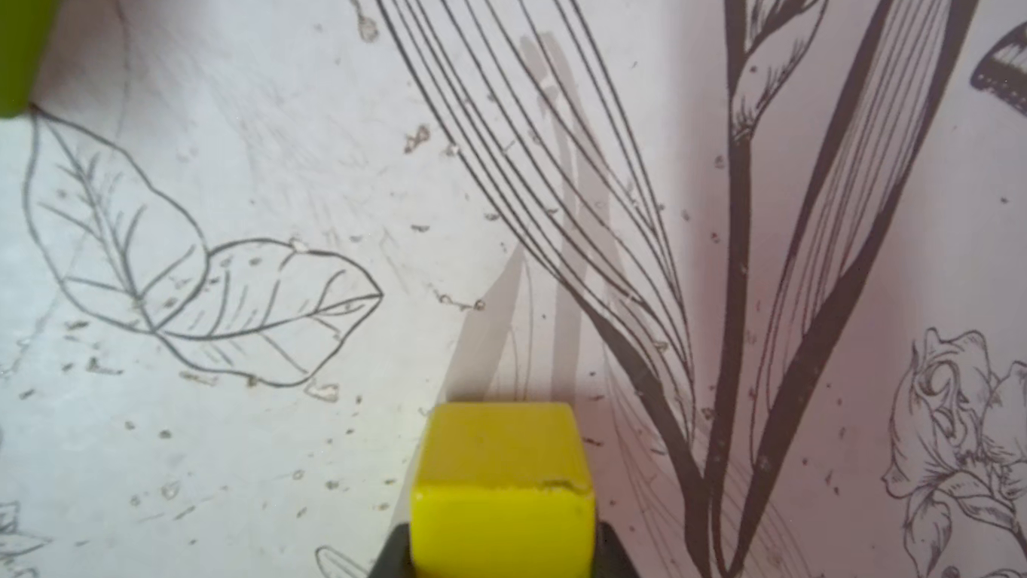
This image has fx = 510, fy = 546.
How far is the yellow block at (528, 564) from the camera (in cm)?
8.4
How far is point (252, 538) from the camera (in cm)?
11.0
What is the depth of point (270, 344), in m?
0.103
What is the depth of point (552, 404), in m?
0.109
